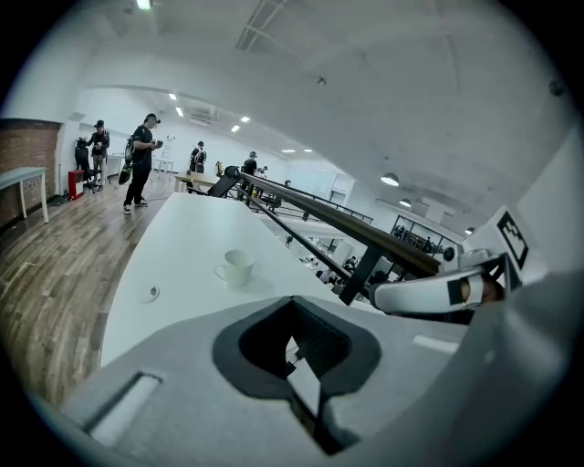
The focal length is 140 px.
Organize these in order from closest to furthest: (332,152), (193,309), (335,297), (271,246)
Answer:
1. (193,309)
2. (335,297)
3. (271,246)
4. (332,152)

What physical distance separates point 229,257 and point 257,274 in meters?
0.12

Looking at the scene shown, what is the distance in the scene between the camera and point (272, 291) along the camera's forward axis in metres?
0.38

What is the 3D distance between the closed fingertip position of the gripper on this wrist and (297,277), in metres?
0.38

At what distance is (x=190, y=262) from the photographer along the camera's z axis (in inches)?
14.04

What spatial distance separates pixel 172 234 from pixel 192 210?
0.33 metres

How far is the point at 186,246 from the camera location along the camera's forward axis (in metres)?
0.41

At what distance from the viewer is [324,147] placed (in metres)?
3.48

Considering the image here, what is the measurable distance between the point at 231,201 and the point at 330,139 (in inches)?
136.32

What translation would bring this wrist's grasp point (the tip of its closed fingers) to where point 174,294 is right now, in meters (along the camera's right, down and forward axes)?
(-0.274, 0.094, 0.136)

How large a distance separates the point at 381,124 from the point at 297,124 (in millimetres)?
2002

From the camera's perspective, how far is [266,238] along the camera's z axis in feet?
2.30

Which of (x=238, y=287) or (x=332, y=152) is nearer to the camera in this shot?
(x=238, y=287)

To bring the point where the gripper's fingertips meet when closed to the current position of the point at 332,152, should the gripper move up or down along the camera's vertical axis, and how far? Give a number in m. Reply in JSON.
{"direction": "up", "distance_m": 2.362}

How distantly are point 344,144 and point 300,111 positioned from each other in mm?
1614

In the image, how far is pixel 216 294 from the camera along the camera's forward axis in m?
0.30

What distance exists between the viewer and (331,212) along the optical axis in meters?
0.61

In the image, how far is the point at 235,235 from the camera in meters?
0.61

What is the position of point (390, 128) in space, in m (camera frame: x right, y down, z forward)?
(2.355, -2.424, 2.384)

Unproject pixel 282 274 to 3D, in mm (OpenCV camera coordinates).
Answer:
(-28, 153, 468)

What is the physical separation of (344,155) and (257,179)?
12.075 feet

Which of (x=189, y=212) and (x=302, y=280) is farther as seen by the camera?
(x=189, y=212)

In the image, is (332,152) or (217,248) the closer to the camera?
(217,248)

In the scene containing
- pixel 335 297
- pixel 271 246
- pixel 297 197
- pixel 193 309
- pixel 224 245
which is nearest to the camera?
pixel 193 309

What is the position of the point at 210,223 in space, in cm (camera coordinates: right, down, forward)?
(-40.3, -3.7, 63.8)

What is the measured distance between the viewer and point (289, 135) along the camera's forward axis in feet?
9.69

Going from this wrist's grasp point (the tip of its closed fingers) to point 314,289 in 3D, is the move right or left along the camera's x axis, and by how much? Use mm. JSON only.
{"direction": "right", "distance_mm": 73}
